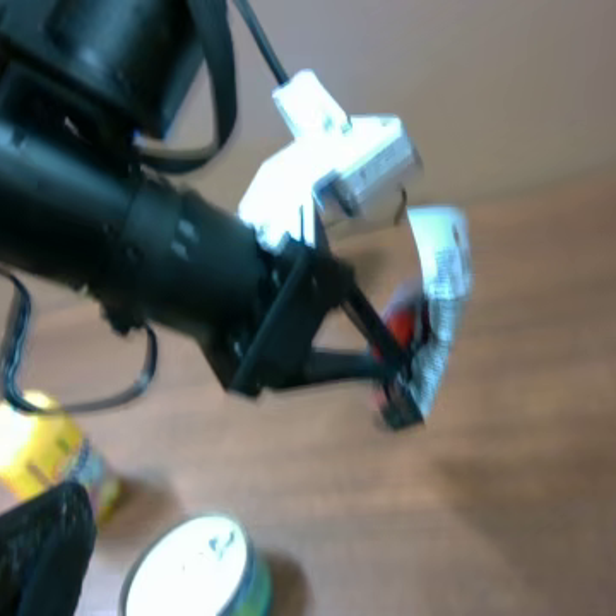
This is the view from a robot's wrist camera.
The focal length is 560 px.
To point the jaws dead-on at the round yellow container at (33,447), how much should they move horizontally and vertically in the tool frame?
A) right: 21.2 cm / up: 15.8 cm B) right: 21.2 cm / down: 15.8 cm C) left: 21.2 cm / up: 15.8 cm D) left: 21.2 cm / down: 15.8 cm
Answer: D
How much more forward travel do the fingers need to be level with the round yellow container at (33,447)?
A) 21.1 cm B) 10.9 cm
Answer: A
